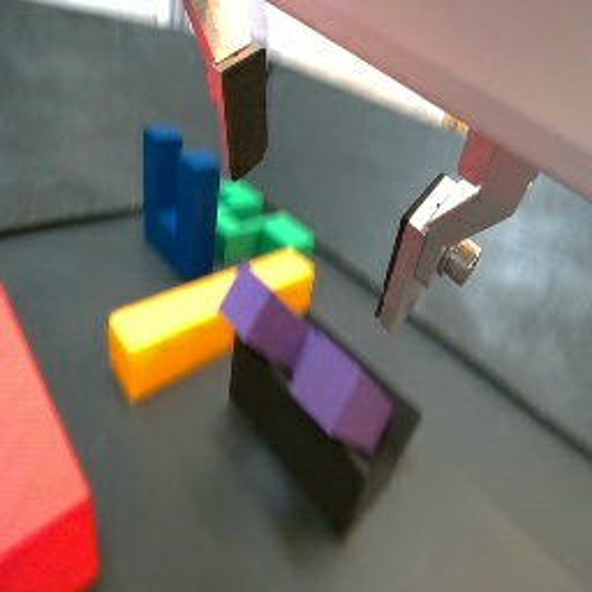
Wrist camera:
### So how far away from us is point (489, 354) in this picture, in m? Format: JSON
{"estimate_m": 0.376}

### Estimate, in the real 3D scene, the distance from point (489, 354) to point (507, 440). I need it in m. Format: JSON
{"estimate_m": 0.077}

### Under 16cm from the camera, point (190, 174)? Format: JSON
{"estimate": false}

